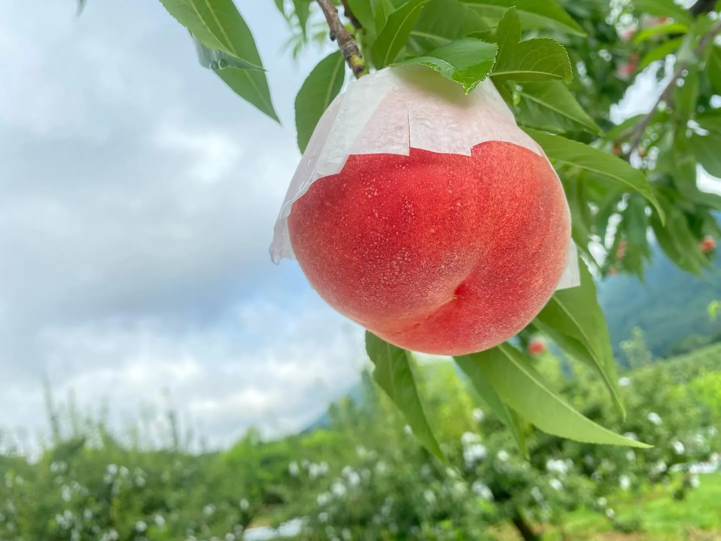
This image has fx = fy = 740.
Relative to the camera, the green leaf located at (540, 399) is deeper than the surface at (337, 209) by 71 mm.
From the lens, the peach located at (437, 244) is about 216 mm away.
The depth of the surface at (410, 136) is 217 mm.
